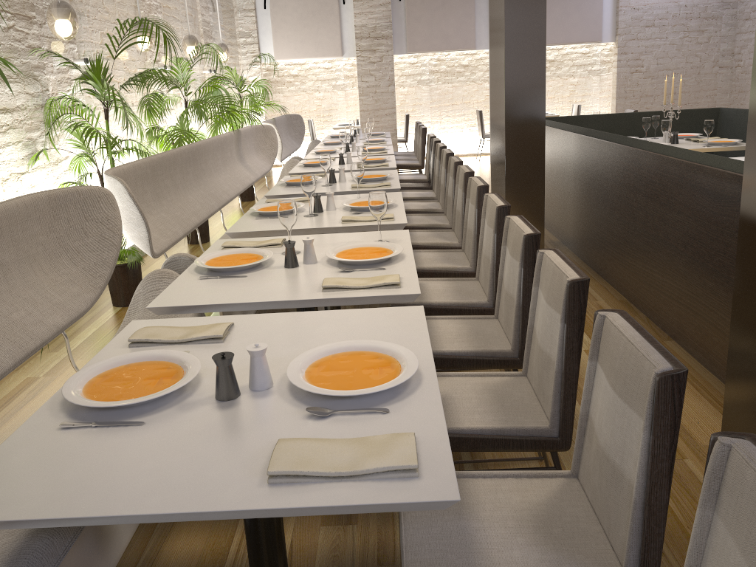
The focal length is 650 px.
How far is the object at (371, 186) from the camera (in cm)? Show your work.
Opposite edges: (351, 186), (391, 184)
Actual size ~ 28.2 cm
Size in the image = sqrt((391 - 351)**2 + (186 - 184)**2) = 40 px
Distance from the camera = focal length * actual size / size in the image = 650 * 28.2 / 40 = 458.2 cm
